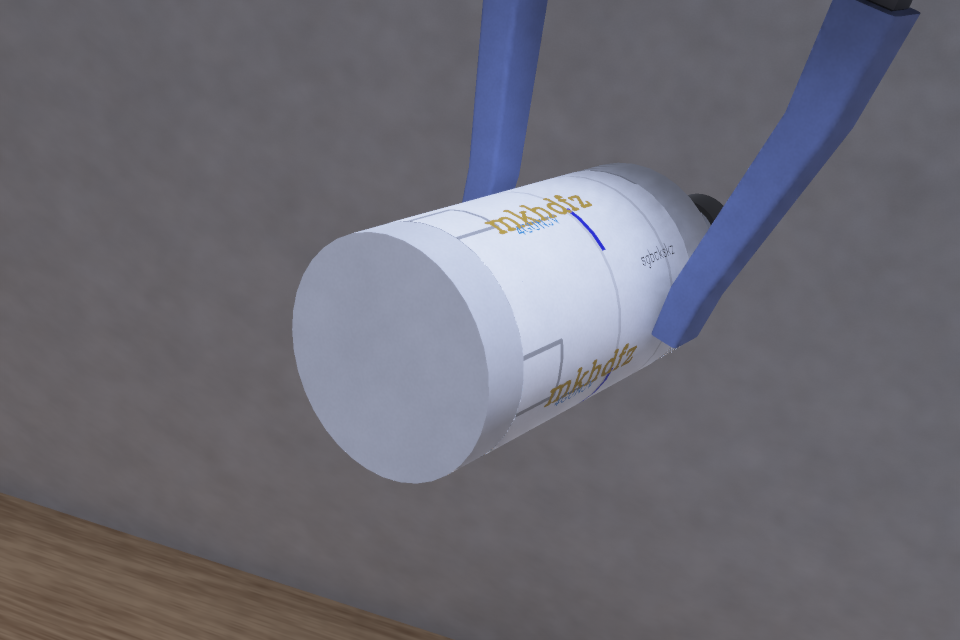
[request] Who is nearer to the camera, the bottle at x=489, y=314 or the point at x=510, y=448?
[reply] The bottle at x=489, y=314.
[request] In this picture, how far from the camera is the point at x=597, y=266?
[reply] 34 centimeters.
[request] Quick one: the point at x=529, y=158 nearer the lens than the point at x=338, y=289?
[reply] Nope.
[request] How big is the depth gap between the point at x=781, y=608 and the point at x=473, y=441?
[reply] 67 centimeters.
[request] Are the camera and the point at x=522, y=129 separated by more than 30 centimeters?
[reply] Yep.
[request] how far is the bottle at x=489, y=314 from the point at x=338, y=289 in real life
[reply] 5 centimeters.
